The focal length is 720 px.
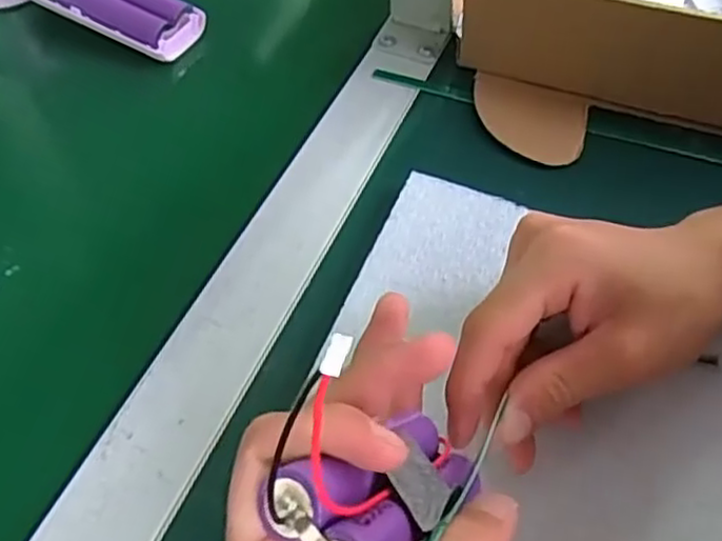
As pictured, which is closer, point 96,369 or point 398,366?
point 398,366

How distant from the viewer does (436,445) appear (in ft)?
0.768

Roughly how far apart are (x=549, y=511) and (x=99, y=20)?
35.6cm

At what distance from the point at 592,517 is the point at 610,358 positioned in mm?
63

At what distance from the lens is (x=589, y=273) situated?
0.239 m

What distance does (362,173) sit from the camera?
14.69 inches

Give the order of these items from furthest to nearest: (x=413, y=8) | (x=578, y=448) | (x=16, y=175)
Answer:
(x=16, y=175) > (x=413, y=8) > (x=578, y=448)

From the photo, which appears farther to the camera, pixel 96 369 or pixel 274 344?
pixel 96 369

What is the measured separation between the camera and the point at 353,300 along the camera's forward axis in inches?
12.51

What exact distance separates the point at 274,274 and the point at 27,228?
50.3 cm

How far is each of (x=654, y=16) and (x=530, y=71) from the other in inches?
3.12

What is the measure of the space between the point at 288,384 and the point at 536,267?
12.1 cm

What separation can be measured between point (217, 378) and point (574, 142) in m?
0.213

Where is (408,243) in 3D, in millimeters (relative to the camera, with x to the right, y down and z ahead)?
(23, -13, 332)

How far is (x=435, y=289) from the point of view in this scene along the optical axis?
319 mm

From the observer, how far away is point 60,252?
78.2 cm

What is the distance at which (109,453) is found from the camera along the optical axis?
298 millimetres

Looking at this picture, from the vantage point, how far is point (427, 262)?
1.068 ft

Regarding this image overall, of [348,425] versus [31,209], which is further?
[31,209]

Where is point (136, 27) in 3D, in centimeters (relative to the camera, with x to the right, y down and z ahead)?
(-12.7, -14.0, 42.5)

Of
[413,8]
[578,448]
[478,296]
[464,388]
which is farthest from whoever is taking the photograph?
[413,8]

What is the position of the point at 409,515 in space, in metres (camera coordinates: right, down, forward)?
(0.013, 0.061, 0.191)

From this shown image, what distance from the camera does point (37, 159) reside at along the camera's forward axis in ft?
2.467
